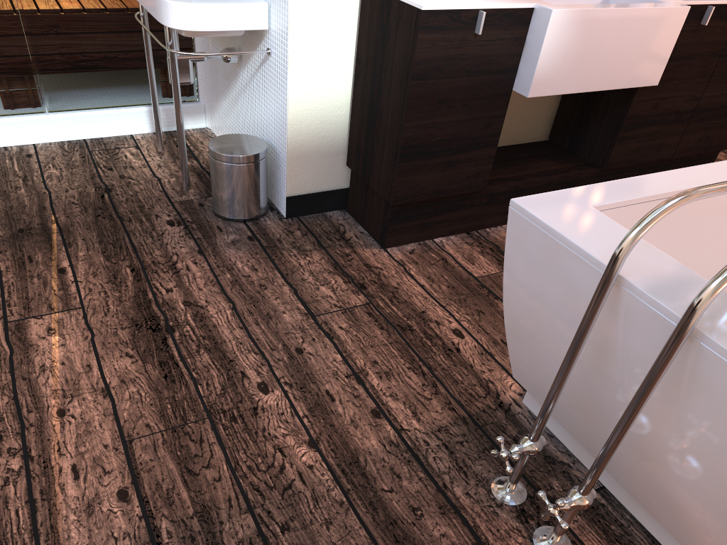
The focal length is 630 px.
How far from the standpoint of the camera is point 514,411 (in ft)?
5.71

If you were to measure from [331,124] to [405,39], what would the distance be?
0.51m

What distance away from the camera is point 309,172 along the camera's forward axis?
241 cm

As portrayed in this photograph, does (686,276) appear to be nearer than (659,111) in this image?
Yes

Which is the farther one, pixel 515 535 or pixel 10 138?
pixel 10 138

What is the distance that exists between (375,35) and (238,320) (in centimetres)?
102

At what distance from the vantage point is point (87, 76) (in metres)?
2.81

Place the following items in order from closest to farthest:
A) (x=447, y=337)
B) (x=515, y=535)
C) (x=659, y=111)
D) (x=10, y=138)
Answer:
(x=515, y=535) → (x=447, y=337) → (x=659, y=111) → (x=10, y=138)

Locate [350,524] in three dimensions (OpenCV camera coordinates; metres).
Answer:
(-0.03, 0.51, 1.43)

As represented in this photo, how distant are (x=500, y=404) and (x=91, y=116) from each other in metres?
2.29

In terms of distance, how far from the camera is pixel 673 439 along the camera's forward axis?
1.14 metres

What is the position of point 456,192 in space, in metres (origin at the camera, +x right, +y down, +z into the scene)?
(0.34, -0.39, 2.32)

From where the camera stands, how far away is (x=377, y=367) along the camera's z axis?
6.02 feet

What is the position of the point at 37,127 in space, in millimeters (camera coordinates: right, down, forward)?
(-1459, -764, 2820)

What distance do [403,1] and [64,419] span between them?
150 cm

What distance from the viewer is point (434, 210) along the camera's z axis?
2.36 metres

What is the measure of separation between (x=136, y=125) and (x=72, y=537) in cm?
220

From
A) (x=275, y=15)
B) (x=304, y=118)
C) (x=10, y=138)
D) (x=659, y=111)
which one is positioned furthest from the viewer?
(x=10, y=138)

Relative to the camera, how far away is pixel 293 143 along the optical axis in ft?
7.57

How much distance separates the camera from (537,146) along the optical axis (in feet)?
9.16

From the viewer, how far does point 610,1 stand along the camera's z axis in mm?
2378

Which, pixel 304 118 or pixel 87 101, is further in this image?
pixel 87 101

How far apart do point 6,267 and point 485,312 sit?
5.22ft
